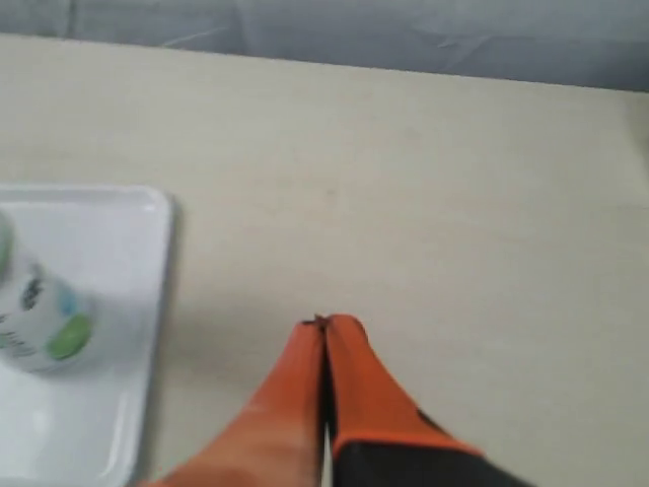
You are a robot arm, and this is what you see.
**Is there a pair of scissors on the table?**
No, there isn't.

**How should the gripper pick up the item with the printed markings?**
Grip it gently around its sides.

**What's the range from the camera to the tray at pixel column 113, row 245, in cm? Roughly is fine.**
44 cm or so.

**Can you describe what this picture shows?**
A blurry view from above of a pale tabletop, with orange gripper fingers at the bottom and, on the left, part of a light-coloured tray holding a whitish object with green and blue markings.

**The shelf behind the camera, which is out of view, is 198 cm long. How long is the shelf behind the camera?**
198 cm

**How far is pixel column 411, row 203 from me, looking through this camera, in cm? Roughly is fine.**
Pixel column 411, row 203 sits about 47 cm away.

**What's the spatial distance between pixel column 411, row 203 and the tray at pixel column 113, row 245, in cm? Roughly is fine.**
They're about 27 cm apart.

